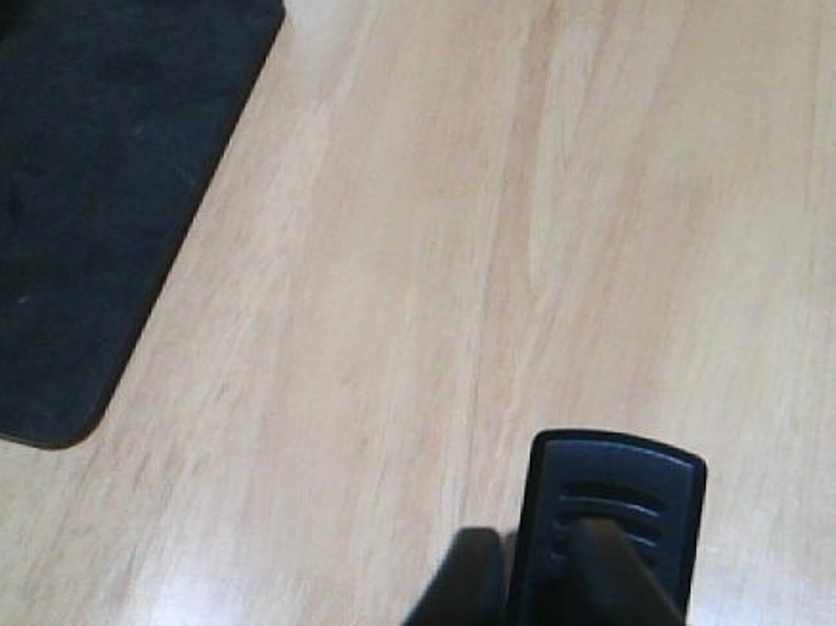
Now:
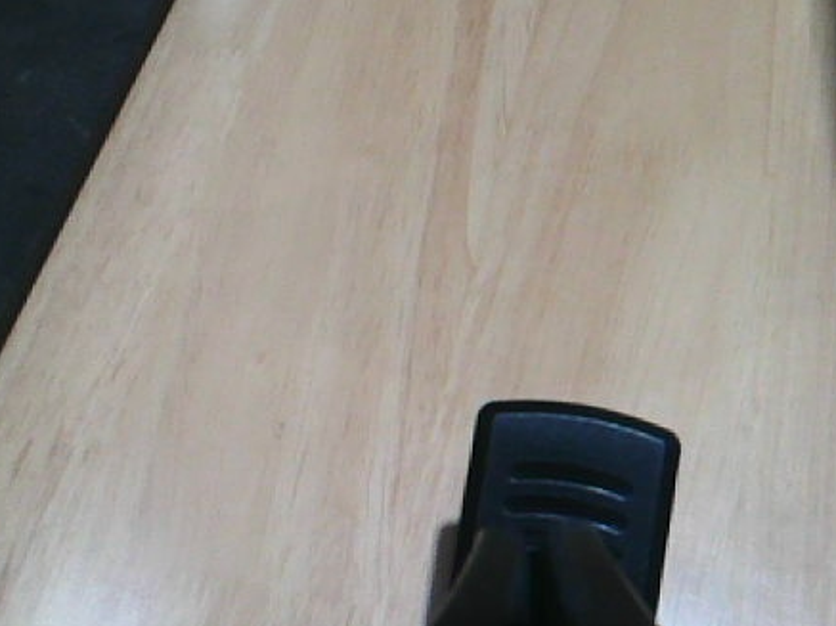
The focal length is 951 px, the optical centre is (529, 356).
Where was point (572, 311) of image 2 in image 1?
[625, 337]
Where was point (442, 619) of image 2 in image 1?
on the gripper
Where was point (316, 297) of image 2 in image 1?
[394, 326]
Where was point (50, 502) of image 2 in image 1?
[166, 508]
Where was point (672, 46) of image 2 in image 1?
[719, 88]
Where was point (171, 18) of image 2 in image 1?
[264, 73]
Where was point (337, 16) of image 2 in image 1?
[412, 67]
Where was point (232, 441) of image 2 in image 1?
[321, 455]
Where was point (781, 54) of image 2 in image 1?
[823, 92]
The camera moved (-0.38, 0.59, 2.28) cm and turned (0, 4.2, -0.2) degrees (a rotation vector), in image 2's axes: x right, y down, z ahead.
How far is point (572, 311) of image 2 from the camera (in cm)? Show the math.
Same point in image 1: (625, 337)
Lens distortion: small
With the camera's turn undone = (625, 337) rotated by (0, -4.2, 0.2) degrees = (555, 337)
Shift in y = 337 - 311 = 26 px
Pixels from centre = 337 - 356 = -19 px
Depth = (focal length * move down - pixels from centre * move ahead) / shift = (951 * 0.59 - (-19) * 2.28) / 26 = (561.09 - (-43.32)) / 26 = 604.41 / 26 = 23.2 cm
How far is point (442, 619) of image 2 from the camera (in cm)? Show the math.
Same point in image 1: it moves with the camera, so can't triangulate
Estimated depth ~ 9.3 cm
